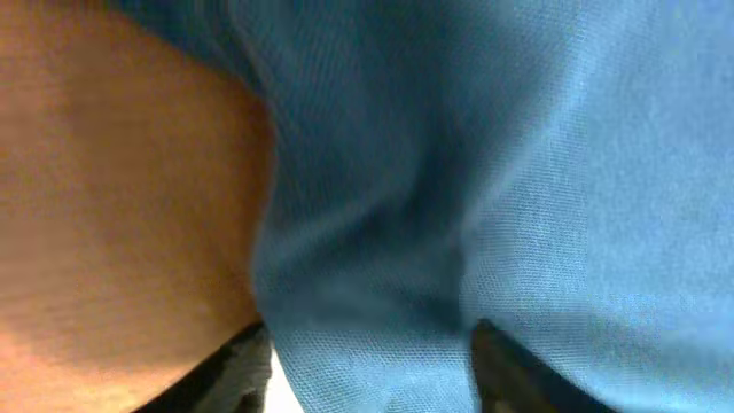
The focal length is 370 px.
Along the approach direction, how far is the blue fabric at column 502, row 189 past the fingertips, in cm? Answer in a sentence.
The axial distance from the jaws to the blue fabric is 1.9cm.
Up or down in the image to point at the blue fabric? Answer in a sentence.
In the wrist camera image, pointing straight at the blue fabric requires the gripper to move up.
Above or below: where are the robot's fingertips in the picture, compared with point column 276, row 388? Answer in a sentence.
In the picture, the robot's fingertips are above point column 276, row 388.
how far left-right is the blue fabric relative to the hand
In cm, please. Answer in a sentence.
I need to move sideways to line up with the blue fabric, and the move is 3.6cm to the right.
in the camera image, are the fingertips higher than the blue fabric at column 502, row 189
No.
